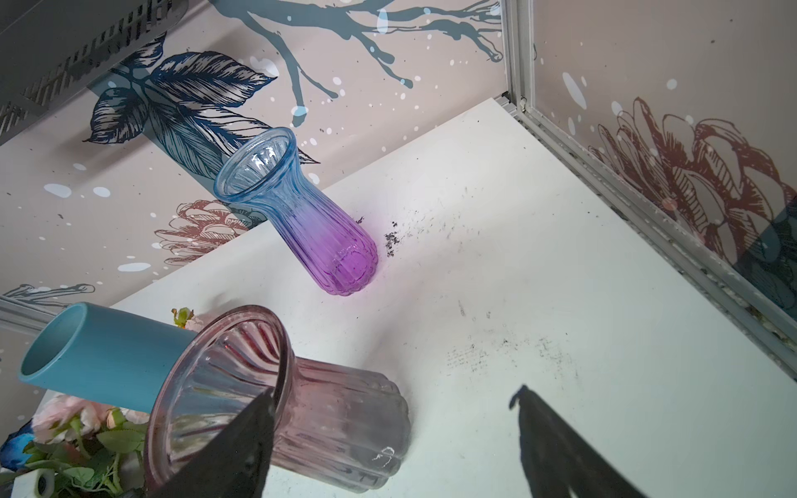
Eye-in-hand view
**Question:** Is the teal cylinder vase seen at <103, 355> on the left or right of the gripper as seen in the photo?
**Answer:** left

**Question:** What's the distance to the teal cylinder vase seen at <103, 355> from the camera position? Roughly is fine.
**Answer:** ~0.26 m

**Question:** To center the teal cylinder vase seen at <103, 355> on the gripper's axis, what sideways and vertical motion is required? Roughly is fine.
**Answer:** 0.27 m left, 0.12 m down

